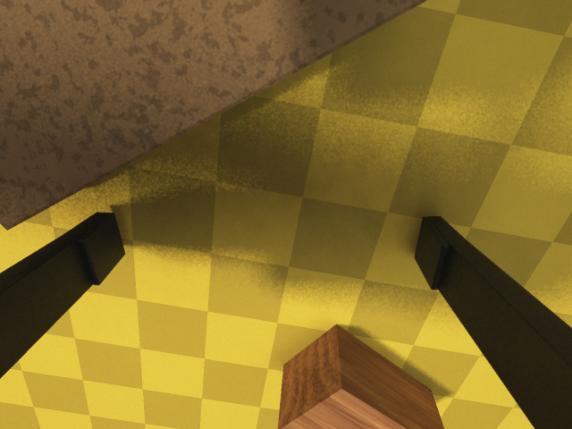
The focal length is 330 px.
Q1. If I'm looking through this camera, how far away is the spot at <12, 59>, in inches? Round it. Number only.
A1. 3

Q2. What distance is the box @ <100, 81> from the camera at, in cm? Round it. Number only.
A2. 7

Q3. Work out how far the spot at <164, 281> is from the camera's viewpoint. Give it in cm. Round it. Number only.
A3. 14

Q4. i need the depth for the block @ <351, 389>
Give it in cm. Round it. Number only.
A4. 12

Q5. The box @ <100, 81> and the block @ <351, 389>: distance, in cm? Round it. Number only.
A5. 12

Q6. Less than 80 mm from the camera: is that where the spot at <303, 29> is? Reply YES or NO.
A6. YES.

